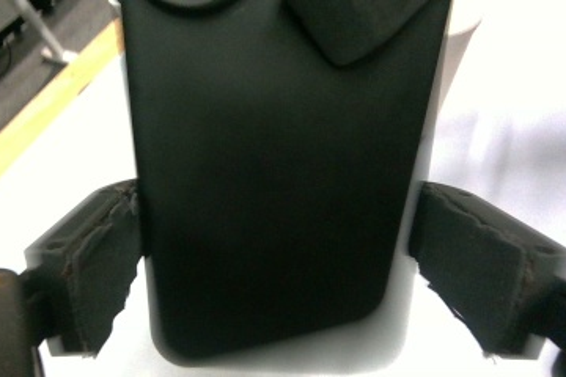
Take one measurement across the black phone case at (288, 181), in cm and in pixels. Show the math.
Physical span ≈ 7.3 cm
Opposite edges: (140, 181), (411, 181)
Span in pixels = 411 - 140 = 271 px
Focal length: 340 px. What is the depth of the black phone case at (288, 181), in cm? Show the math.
Distance = focal length * physical span / span in pixels = 340 * 7.3 / 271 = 9.2 cm
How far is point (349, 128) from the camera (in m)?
0.085
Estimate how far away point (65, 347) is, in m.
0.068
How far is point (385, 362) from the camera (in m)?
0.187
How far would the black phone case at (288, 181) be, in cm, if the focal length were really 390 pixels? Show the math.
Distance = focal length * physical span / span in pixels = 390 * 7.3 / 271 = 10.5 cm
